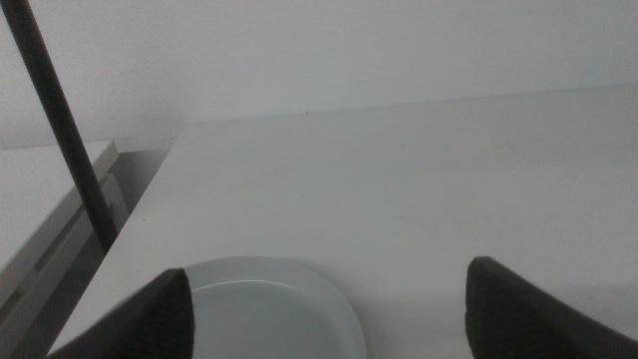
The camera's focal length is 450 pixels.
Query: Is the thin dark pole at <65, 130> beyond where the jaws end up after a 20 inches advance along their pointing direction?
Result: No.
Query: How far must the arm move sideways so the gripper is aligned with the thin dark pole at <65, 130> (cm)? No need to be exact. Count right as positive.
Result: -22
